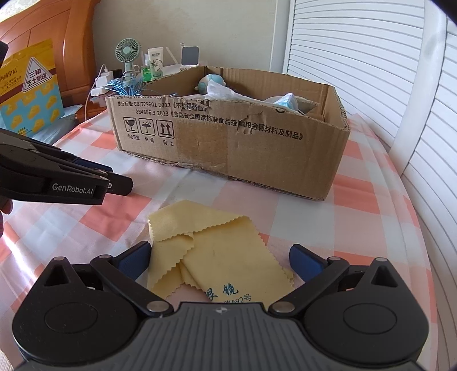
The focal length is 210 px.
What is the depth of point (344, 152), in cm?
26.5
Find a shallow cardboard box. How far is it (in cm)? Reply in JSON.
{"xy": [289, 152], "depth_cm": 16.6}
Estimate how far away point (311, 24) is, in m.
0.526
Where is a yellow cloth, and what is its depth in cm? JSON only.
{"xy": [211, 250], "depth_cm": 13.4}
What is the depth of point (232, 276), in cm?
12.4
